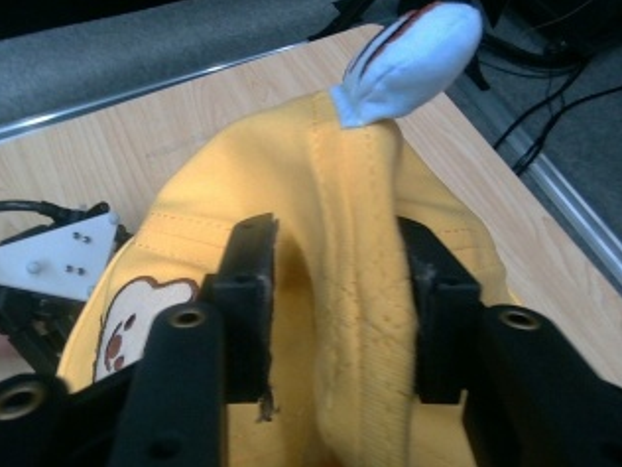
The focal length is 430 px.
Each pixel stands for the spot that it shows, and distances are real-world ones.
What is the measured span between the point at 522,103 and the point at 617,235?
47.7cm

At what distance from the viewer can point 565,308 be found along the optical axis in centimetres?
40.1

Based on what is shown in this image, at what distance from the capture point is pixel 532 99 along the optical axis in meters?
1.379

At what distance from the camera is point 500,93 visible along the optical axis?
54.24 inches

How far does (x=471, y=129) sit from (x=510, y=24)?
1.267 meters

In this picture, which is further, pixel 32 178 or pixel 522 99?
pixel 522 99

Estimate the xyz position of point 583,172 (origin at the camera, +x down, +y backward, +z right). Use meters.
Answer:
(-0.176, -1.273, 0.781)

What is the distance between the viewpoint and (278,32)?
136.0cm

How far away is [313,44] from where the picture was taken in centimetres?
52.4

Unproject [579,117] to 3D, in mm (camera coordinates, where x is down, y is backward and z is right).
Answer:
(-360, -1369, 828)

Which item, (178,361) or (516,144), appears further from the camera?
(516,144)

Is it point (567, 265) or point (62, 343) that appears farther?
point (567, 265)

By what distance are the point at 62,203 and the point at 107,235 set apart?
6.72 inches

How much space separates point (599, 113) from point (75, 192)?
153.1cm

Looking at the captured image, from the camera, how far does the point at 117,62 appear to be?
4.172 feet

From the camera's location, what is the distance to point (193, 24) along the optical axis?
1352mm

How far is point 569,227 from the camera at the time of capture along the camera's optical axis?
118.5 centimetres

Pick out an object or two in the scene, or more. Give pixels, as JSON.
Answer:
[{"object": "pale blue ear", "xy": [408, 58]}]
